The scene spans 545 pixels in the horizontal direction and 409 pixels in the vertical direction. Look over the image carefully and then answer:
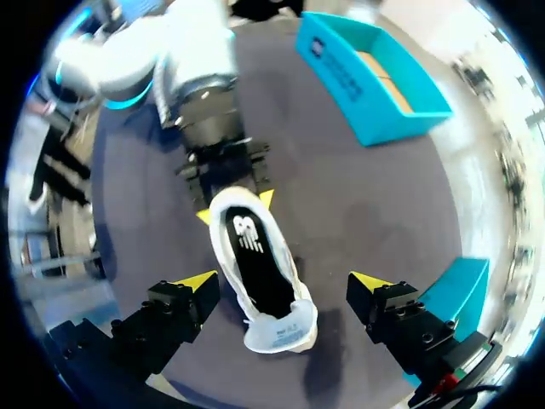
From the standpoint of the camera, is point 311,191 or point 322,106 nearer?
point 311,191

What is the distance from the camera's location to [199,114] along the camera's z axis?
14.4 cm

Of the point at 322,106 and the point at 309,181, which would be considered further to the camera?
the point at 322,106

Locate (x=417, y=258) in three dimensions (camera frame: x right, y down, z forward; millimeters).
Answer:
(328, 121, 340)

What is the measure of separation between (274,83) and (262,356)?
58.6 cm

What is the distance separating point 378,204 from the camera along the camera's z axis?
0.335 meters

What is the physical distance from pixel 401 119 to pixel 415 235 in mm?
271

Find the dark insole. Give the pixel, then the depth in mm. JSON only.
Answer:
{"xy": [256, 265], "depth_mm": 251}

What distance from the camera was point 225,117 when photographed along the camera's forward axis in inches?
5.53

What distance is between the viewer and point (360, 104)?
28.5cm

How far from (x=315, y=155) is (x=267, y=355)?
410mm

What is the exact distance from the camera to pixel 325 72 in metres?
0.324

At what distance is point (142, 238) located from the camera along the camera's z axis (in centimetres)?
26.1

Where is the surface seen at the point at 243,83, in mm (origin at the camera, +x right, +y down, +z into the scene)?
(-92, -284, 326)

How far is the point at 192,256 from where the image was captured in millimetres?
275

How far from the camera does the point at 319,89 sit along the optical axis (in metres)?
0.351

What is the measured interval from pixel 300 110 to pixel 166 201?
321 millimetres

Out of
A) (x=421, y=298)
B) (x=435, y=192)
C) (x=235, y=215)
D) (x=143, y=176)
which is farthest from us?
(x=435, y=192)
